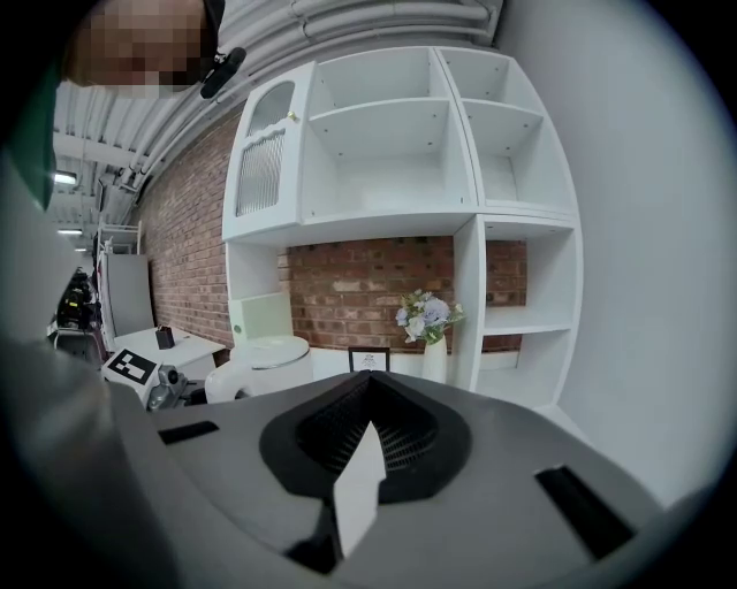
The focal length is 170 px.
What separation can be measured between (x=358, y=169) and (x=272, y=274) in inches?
21.12

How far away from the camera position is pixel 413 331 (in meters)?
0.428

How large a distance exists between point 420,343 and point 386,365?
174 mm

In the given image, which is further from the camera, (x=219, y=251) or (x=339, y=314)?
(x=219, y=251)

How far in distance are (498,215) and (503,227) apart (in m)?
0.061

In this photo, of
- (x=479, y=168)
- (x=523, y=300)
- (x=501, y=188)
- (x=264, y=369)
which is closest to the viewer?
(x=264, y=369)

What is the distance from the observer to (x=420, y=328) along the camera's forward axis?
414 mm

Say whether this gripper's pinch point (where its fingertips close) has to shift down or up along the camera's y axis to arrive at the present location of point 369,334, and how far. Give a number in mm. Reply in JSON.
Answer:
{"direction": "down", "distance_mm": 131}

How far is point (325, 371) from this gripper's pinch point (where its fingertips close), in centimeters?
66.4

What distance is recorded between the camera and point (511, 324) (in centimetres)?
34.7

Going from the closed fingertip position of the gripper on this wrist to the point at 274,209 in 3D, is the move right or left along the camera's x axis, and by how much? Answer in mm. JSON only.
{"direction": "left", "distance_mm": 234}

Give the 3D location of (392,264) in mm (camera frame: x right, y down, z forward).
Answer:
(85, -104, 670)

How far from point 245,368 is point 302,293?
0.599 meters

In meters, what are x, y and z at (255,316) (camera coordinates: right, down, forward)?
(-0.365, 0.083, 0.491)

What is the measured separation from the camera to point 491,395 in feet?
1.373

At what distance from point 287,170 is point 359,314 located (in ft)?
1.849

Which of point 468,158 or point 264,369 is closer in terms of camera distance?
point 264,369

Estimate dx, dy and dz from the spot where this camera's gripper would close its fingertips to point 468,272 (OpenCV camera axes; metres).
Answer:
(0.255, -0.100, 0.301)

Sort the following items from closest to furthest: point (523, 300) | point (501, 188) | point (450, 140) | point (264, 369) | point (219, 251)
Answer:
point (264, 369), point (450, 140), point (501, 188), point (523, 300), point (219, 251)

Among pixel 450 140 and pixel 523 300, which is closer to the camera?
pixel 450 140

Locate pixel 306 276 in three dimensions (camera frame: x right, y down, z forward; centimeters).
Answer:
(-28.3, -6.3, 75.0)

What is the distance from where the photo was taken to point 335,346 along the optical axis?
2.501ft

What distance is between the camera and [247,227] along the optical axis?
40.9cm

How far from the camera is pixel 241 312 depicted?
442 millimetres

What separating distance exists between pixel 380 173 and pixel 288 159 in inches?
13.21

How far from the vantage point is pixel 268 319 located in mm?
555

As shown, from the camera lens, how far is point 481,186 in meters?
0.305
